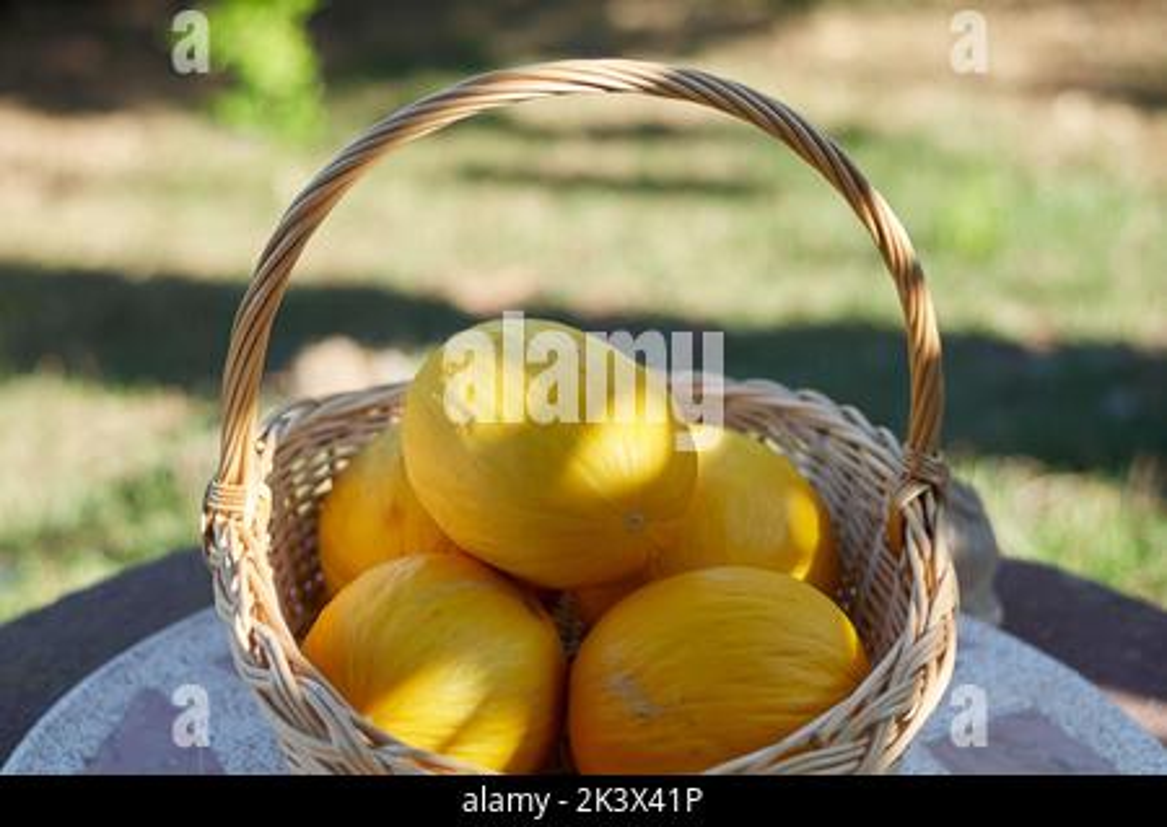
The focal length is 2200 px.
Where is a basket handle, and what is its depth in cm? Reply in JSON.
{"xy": [543, 86], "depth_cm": 119.4}
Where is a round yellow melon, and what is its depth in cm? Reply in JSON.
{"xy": [706, 670], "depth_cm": 116.6}
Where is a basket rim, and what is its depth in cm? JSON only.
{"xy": [395, 753], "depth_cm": 111.3}
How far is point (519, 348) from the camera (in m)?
1.254
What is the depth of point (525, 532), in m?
1.229
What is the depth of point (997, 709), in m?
1.468
